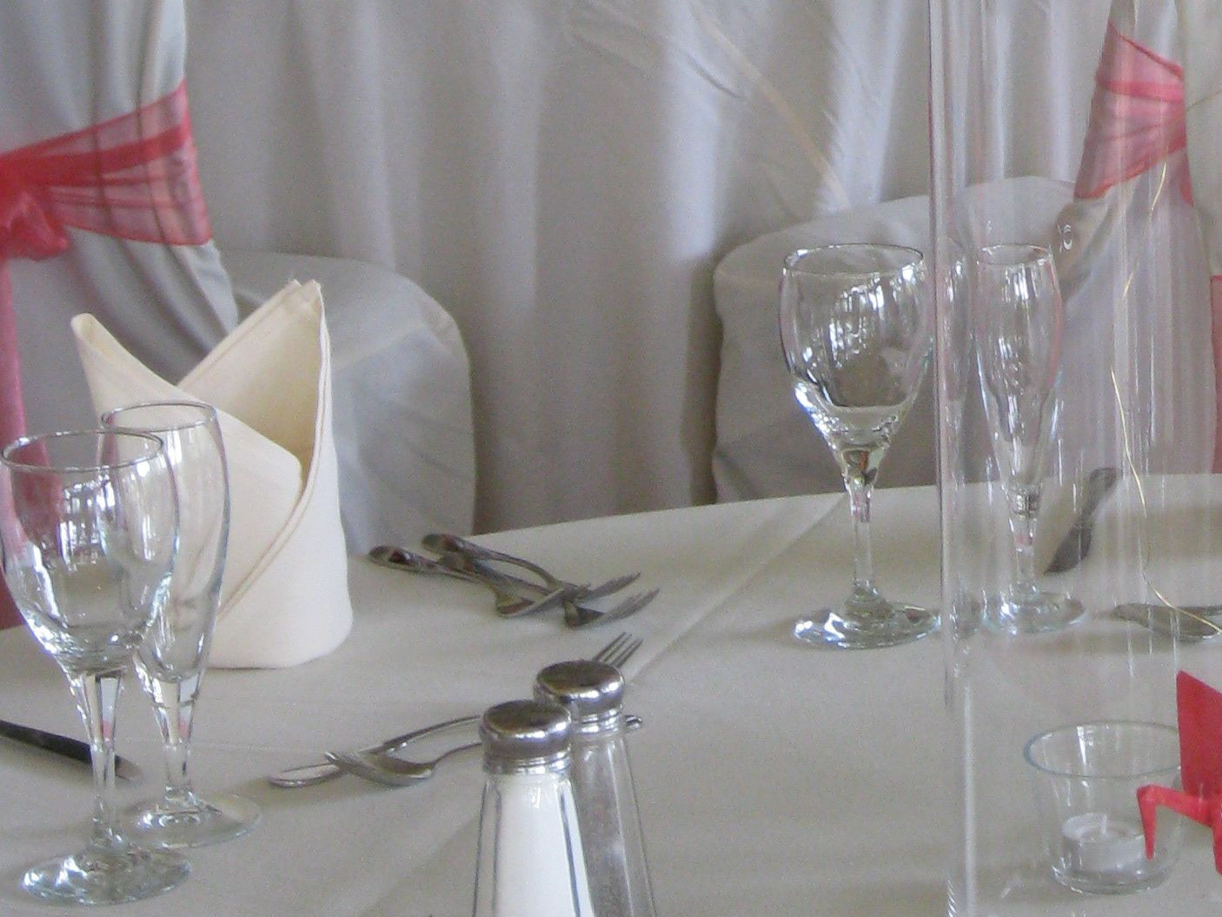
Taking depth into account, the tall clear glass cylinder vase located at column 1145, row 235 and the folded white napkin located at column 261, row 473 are 53 centimetres apart.
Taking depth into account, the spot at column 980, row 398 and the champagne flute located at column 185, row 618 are 36 centimetres apart.
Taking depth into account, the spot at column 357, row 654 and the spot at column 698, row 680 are 15 centimetres apart.
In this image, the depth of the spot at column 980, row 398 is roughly 158 centimetres.
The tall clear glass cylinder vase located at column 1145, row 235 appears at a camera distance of 156 centimetres.
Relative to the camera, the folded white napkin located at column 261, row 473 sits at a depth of 192 centimetres.
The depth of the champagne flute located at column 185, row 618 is 175 centimetres.
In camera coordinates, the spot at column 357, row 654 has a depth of 193 centimetres.
